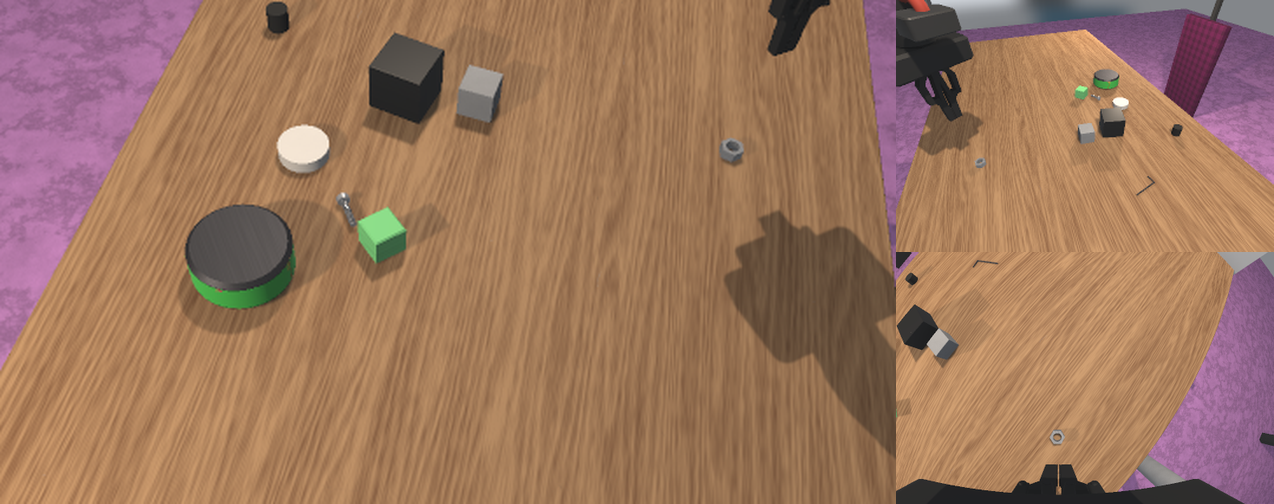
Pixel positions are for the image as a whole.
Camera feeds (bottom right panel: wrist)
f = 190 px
**Question:** What's the tool-frame vertical offset between the gripper's line and the cube @ x=942, y=344? No need to be exact. Write numbers in words.
**Answer:** Up: fifteen centimetres.

**Question:** I need to line up with the hex key. How far sideways? No need to be exact. Write numbers in words.
**Answer:** Left: fourteen centimetres.

**Question:** Up or down relative to the camera picture to get the arm pointing at the hex key?
**Answer:** Up.

